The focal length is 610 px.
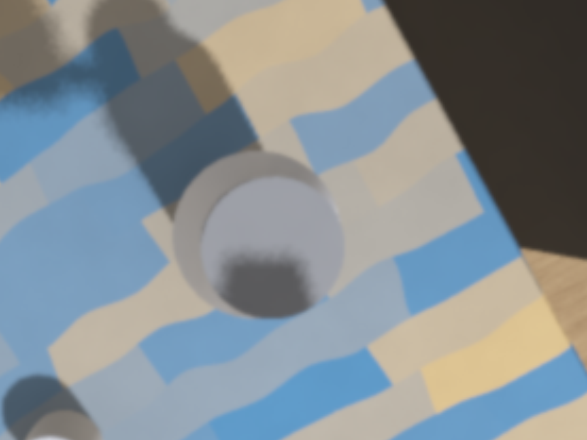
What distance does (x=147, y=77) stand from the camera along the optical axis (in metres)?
0.234

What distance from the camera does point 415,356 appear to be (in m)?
0.257

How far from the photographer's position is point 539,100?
0.812 metres

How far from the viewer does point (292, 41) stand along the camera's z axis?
0.242m

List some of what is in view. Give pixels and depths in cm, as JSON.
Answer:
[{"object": "bottle", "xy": [258, 237], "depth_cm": 12.8}]

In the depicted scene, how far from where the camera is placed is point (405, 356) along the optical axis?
10.07 inches

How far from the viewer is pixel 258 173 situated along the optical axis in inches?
5.81

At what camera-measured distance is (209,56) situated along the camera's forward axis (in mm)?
237

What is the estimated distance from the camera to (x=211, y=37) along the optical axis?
237 millimetres
